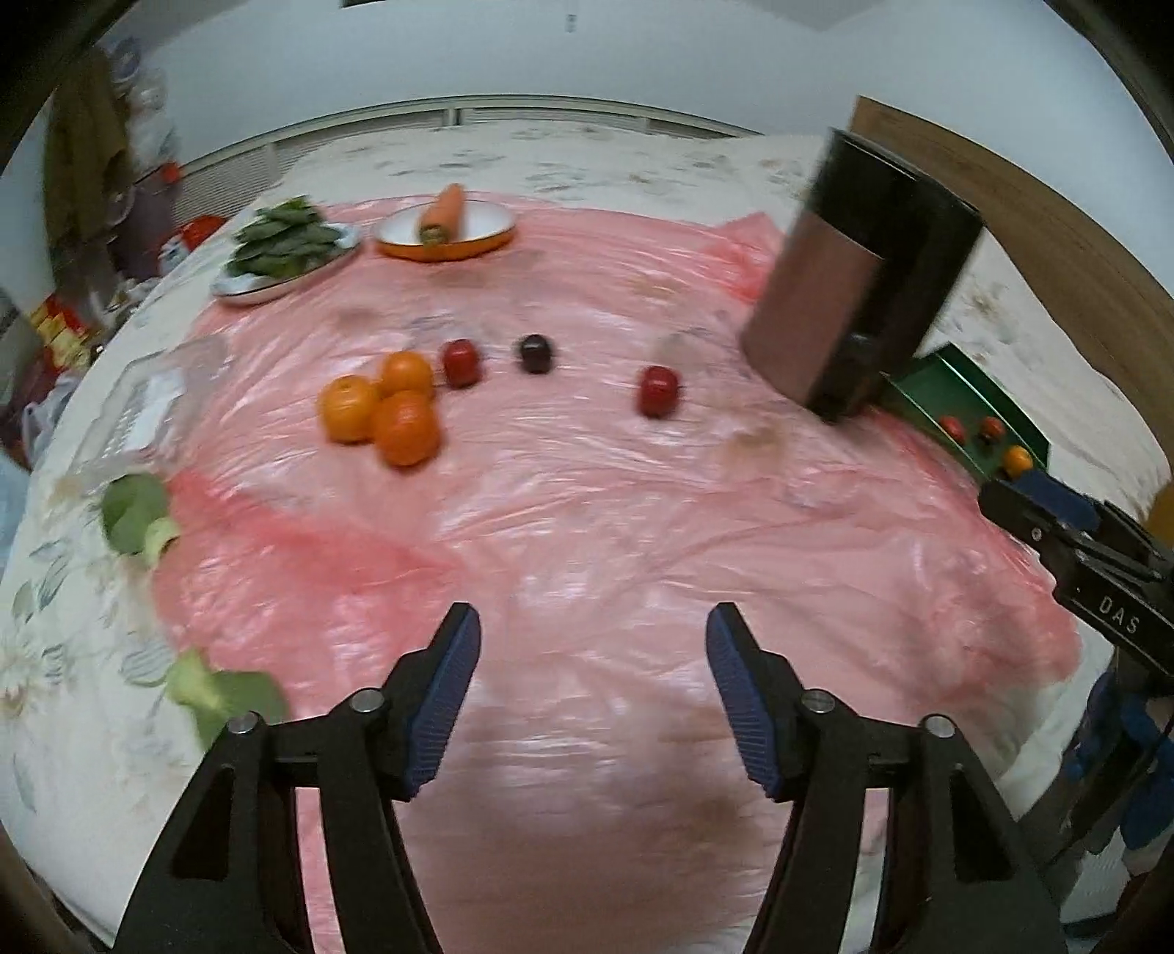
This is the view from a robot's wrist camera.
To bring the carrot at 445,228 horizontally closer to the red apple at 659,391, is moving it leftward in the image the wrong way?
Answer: yes
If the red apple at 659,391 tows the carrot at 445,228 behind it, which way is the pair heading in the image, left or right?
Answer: right
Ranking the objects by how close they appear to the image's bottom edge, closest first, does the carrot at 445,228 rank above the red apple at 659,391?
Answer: no
